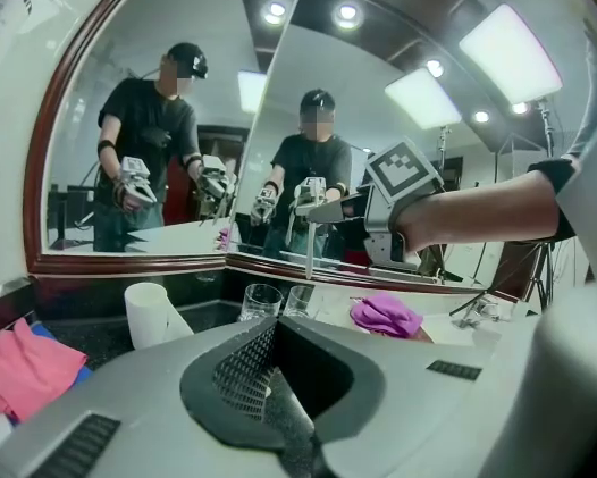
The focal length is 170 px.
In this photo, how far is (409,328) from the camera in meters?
0.323

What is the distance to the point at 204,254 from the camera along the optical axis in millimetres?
332

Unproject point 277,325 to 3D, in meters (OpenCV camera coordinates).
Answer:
(-0.012, 0.054, 0.100)

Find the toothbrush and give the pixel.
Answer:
(310,246)

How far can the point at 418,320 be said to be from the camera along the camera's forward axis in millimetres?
342

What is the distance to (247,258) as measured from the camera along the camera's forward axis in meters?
0.391

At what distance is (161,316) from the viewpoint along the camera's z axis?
19.4cm

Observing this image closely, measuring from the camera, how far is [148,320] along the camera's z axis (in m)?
0.175

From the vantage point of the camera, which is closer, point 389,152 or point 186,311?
point 389,152

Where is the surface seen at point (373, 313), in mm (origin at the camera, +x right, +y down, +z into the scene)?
(176, 173, 371)

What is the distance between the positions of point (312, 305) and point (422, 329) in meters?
0.293

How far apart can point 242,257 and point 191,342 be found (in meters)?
0.339

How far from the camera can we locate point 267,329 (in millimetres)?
91

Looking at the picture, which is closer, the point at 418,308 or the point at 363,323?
the point at 363,323

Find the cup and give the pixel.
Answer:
(258, 301)

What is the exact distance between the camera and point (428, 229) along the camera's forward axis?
0.190 meters

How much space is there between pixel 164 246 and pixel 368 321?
1.505 feet

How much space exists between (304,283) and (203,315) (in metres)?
0.252
